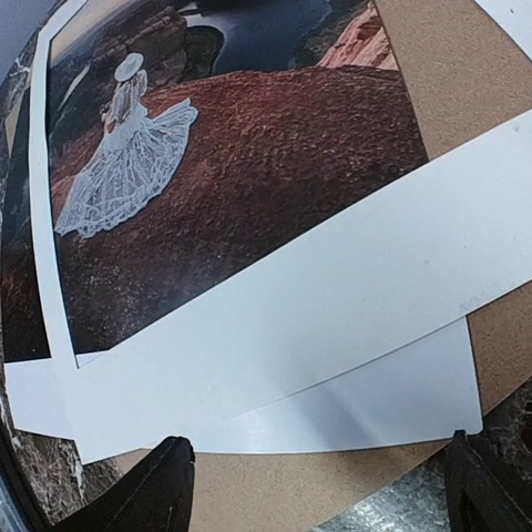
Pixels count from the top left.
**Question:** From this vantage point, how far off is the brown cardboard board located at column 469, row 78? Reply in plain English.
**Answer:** Its depth is about 0.120 m.

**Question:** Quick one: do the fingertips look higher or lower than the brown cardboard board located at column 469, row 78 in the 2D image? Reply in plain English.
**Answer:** The fingertips are lower in the 2D image.

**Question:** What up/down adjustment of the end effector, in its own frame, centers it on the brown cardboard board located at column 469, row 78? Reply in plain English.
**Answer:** A correction of 0.098 m up.

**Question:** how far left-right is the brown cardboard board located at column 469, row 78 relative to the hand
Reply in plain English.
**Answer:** Roughly 0.055 m to the right for the brown cardboard board located at column 469, row 78.

